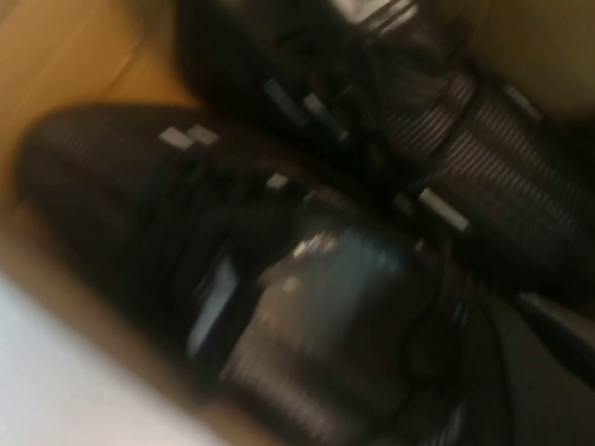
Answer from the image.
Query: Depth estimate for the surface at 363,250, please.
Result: roughly 19.6 cm
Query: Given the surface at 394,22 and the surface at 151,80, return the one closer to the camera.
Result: the surface at 394,22
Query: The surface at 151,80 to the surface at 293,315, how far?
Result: roughly 19.8 cm
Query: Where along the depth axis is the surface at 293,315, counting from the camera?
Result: roughly 19.0 cm
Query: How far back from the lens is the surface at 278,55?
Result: roughly 24.1 cm
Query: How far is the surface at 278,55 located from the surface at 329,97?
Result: roughly 2.9 cm
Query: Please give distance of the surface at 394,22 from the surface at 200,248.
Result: roughly 11.4 cm
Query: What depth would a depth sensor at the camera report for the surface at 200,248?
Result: roughly 21.5 cm
